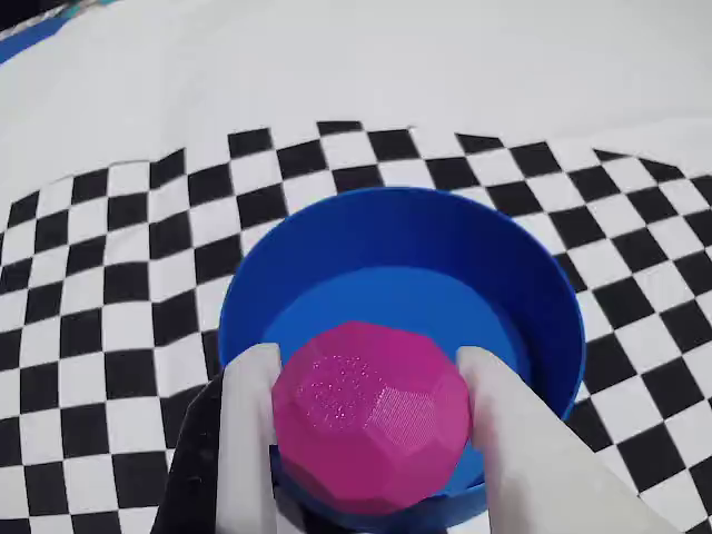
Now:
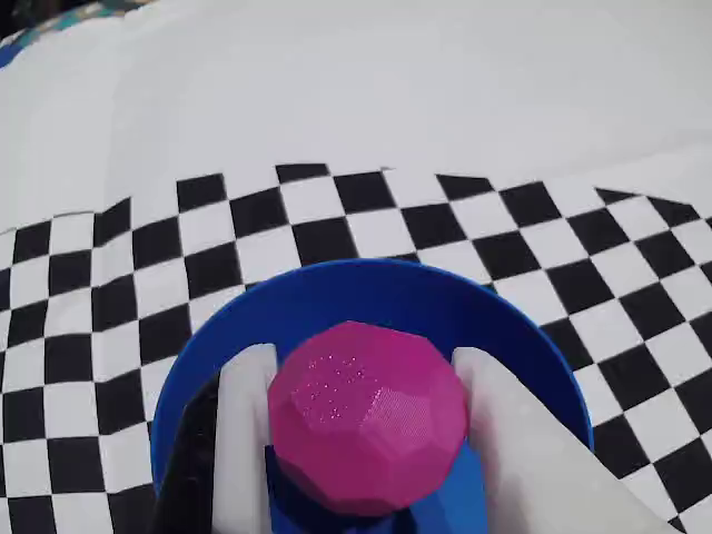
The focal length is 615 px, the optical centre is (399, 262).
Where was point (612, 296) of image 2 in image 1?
[604, 236]
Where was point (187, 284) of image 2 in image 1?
[239, 218]
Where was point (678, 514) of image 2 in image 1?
[663, 421]
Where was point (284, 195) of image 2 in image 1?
[324, 146]
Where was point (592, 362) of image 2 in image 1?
[587, 288]
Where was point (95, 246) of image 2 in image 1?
[151, 189]
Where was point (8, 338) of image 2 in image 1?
[66, 269]
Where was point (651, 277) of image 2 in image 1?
[639, 223]
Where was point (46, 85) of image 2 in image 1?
[94, 53]
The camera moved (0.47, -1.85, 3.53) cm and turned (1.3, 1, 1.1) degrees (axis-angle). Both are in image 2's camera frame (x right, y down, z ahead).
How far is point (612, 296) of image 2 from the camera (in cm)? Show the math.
Same point in image 1: (604, 236)
Lens distortion: too large to triangulate
Depth ≈ 20.0 cm
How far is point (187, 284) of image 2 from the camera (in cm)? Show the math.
Same point in image 1: (239, 218)
Lens distortion: too large to triangulate
Depth ≈ 19.9 cm
